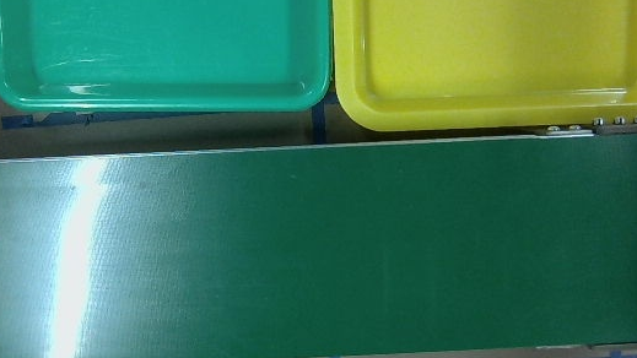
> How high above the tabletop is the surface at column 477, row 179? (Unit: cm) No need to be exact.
Around 7 cm
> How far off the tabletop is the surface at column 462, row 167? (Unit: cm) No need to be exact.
Around 7 cm
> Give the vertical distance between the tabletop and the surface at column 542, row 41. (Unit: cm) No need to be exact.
Around 0 cm
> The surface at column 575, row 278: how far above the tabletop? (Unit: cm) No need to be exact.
Around 7 cm
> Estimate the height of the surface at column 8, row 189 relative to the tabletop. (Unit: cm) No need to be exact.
Around 7 cm
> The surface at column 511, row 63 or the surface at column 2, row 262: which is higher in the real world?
The surface at column 2, row 262
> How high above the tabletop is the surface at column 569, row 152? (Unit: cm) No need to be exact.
Around 7 cm
